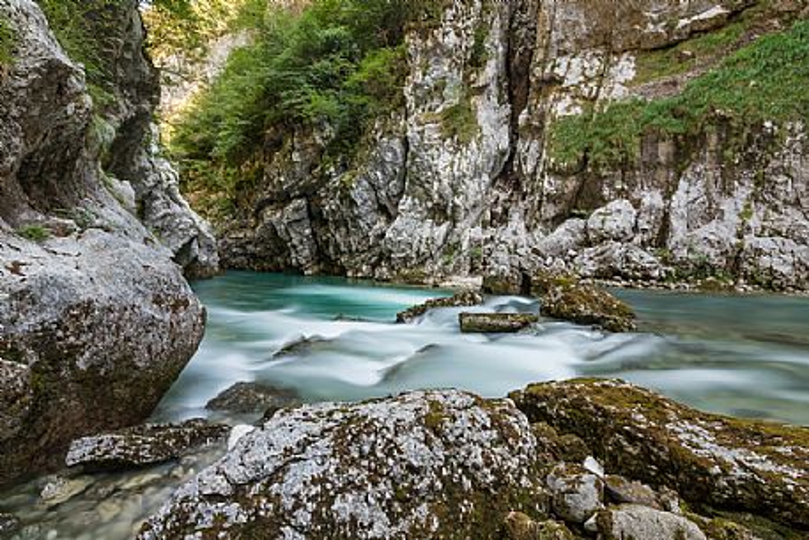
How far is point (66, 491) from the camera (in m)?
2.911
